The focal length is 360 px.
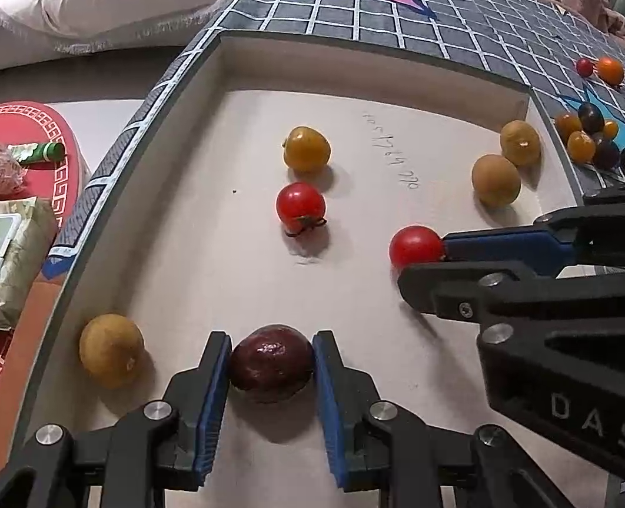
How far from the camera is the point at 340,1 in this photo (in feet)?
0.988

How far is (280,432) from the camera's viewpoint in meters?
0.114

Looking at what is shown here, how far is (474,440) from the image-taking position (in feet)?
0.227

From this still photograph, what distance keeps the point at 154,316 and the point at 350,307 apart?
0.077 meters

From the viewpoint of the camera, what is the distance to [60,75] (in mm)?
1096

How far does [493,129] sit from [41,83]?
164.6 cm

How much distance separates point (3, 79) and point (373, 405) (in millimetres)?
2036

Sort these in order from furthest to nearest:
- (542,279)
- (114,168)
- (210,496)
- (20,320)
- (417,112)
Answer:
(417,112) → (114,168) → (20,320) → (210,496) → (542,279)

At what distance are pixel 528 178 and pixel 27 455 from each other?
0.819 feet

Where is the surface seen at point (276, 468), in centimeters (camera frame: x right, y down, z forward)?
(-1.0, 7.3, 10.8)

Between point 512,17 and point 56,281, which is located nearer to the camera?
point 56,281

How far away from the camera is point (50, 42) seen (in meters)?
0.875

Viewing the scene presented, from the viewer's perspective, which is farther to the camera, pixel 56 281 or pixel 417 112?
pixel 417 112

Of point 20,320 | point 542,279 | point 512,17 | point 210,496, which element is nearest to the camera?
point 542,279

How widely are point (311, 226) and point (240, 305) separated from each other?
42 mm

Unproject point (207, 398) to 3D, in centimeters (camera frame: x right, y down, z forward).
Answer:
(-2.5, 3.6, 8.1)

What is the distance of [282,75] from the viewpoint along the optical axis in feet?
0.673

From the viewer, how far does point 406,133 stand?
0.193 m

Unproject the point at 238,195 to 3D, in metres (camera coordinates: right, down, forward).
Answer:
(-0.034, -0.027, 0.163)

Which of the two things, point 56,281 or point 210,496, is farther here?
point 56,281

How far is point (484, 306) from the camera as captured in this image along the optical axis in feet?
0.280

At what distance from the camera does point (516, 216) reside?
0.170m

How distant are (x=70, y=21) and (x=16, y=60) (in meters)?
0.430
